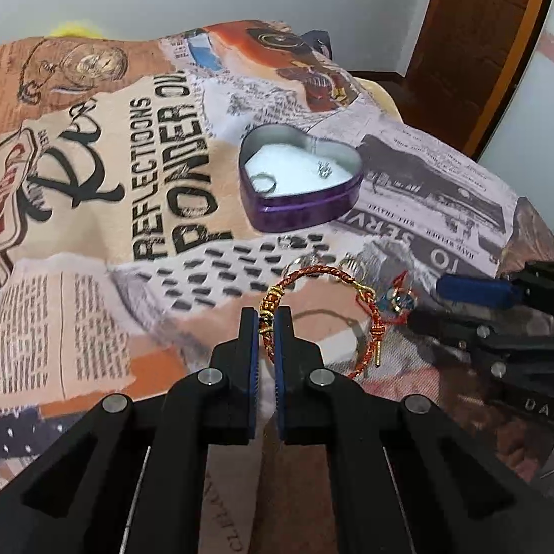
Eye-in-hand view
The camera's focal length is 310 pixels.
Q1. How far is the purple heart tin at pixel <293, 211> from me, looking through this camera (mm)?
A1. 211 mm.

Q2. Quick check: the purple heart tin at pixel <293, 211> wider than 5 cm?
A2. Yes.

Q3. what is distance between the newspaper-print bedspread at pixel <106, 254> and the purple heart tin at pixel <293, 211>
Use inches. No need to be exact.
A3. 5 in.

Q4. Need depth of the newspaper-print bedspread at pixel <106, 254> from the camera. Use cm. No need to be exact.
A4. 18 cm.

